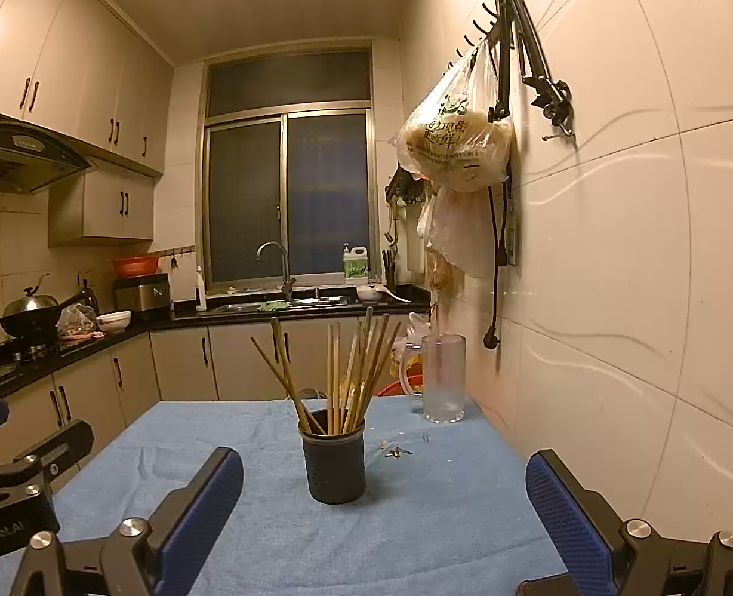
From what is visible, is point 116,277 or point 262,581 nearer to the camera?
point 262,581

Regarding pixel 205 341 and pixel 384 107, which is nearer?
pixel 205 341

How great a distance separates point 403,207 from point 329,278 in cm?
62.3

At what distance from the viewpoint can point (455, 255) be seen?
0.860m

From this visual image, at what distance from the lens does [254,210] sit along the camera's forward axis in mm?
2231

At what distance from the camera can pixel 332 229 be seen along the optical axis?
226.4 cm

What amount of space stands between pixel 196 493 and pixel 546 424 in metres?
0.666

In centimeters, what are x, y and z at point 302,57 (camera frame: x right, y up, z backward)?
(-45.3, 170.3, -214.4)

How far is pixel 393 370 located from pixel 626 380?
1.148m

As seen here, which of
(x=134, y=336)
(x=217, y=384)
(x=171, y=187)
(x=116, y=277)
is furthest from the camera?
(x=171, y=187)

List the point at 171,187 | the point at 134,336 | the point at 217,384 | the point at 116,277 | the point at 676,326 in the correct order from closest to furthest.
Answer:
the point at 676,326 → the point at 134,336 → the point at 217,384 → the point at 116,277 → the point at 171,187

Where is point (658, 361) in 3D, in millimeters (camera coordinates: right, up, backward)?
(341, -62, -326)

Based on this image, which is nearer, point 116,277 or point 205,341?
point 205,341

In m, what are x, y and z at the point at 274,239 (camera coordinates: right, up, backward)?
(-0.575, 0.378, -2.253)

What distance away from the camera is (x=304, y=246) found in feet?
7.435

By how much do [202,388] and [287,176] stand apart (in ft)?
4.501

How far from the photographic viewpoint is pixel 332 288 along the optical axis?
7.090 ft

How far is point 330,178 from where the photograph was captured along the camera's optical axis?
2237mm

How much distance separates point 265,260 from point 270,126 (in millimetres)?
903

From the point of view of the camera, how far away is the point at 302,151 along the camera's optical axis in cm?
221.0

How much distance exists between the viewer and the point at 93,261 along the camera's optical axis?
1.765 m

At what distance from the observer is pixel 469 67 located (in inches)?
27.70

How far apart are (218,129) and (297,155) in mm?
605
